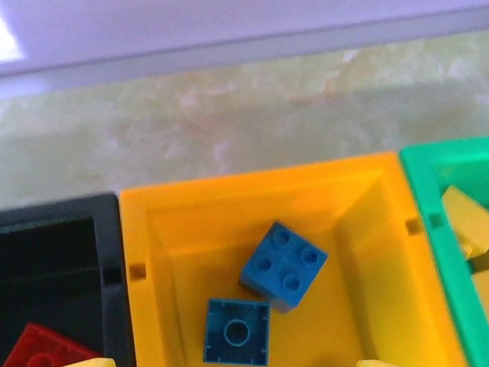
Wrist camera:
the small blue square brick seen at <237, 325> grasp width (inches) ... 1.2
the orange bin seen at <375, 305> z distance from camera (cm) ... 18.9
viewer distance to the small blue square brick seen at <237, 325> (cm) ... 19.7
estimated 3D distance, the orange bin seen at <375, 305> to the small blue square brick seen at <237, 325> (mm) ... 69
